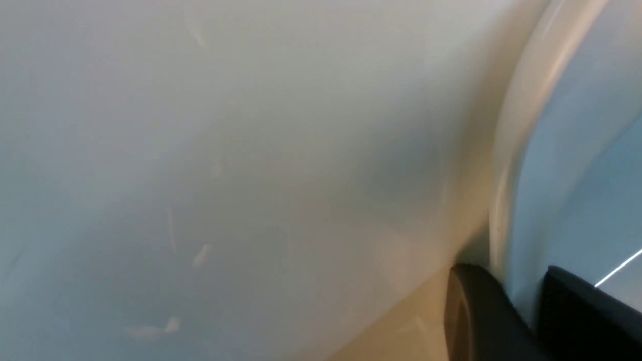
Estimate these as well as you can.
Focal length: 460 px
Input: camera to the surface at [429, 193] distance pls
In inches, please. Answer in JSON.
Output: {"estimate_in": 4.3}
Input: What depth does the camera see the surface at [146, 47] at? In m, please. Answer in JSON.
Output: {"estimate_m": 0.091}
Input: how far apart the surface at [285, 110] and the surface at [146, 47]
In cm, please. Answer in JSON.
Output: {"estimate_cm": 3.0}
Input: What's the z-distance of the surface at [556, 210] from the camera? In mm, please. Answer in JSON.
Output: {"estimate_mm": 113}
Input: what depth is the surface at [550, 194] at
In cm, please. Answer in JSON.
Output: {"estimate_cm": 11.2}
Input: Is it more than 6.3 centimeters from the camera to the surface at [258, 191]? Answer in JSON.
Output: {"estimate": true}
